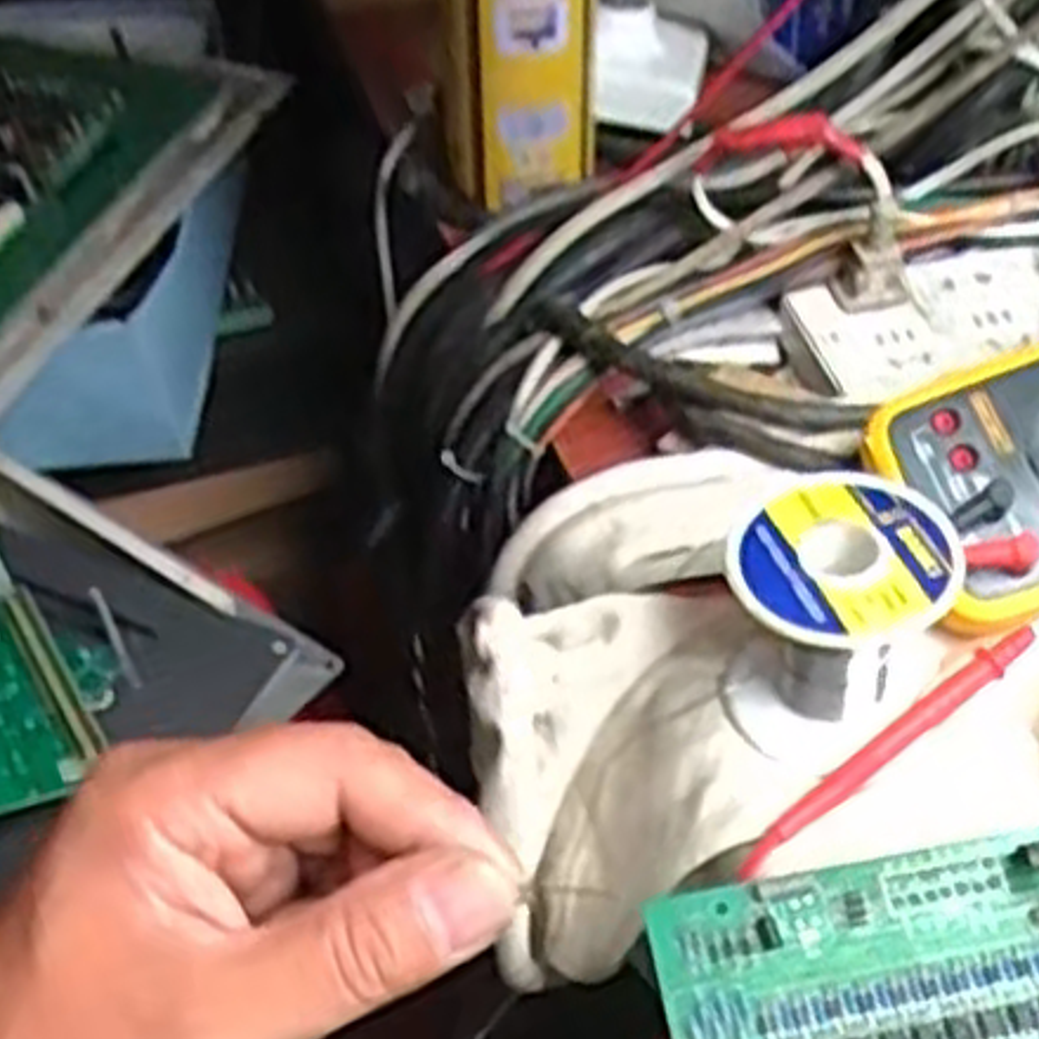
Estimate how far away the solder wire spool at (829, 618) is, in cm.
44.0
